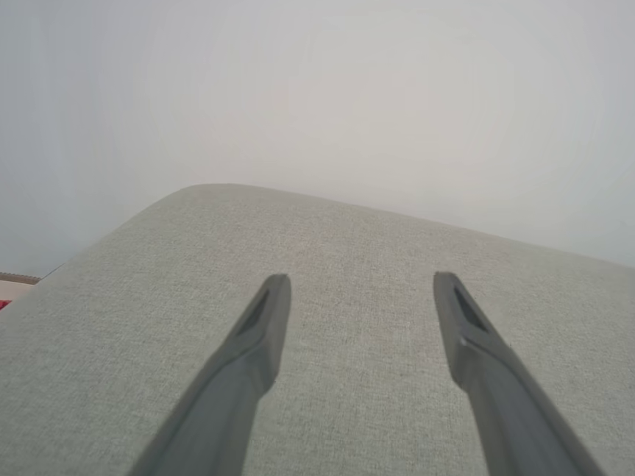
From the look of it, pixel (402, 294) is 30 centimeters from the camera.
Pixel (105, 402) sits 23 centimeters from the camera.
In this image, the depth of pixel (172, 231) is roughly 39 centimeters.
In the real scene, pixel (420, 290) and pixel (402, 294) are separated by 2 centimeters, point to point.
The 3D distance between pixel (108, 436) and pixel (282, 466) comes to 10 centimeters.
